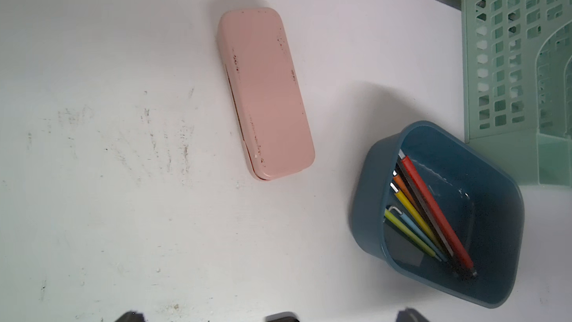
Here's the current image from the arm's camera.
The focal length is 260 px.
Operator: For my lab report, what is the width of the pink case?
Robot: I'd put it at 7.0cm.
